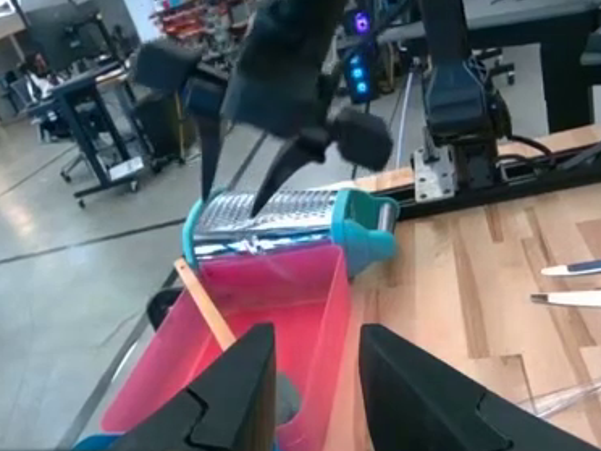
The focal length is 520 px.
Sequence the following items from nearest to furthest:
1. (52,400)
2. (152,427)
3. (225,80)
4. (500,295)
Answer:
(152,427)
(225,80)
(500,295)
(52,400)

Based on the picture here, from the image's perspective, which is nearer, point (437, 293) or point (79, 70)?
point (437, 293)

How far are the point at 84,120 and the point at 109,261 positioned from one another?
153.5 centimetres

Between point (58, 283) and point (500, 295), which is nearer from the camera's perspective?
point (500, 295)

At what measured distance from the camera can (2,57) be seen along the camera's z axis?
568.0 cm

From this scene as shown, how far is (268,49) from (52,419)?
6.891 feet

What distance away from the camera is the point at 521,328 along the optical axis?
0.474m

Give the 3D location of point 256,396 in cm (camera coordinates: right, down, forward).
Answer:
(-0.6, 2.4, 7.1)

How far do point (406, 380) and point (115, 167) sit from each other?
4.626 metres

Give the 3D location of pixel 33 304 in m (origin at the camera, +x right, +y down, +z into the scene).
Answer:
(-1.566, 0.462, 2.951)

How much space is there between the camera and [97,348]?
2335 mm

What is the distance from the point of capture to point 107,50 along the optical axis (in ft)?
13.076

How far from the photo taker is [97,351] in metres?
2.308

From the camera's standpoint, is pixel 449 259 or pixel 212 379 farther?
pixel 449 259

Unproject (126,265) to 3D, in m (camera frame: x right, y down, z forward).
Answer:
(-1.022, 0.238, 3.017)

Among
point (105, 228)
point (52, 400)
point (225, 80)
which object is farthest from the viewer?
point (105, 228)

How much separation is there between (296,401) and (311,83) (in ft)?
0.900

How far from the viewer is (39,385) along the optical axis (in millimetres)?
2210

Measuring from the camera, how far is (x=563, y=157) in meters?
0.696

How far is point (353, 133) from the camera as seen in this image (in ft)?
1.250

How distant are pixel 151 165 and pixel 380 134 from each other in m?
4.137

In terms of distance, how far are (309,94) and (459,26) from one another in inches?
13.65

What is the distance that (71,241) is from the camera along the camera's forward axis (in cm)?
361.6
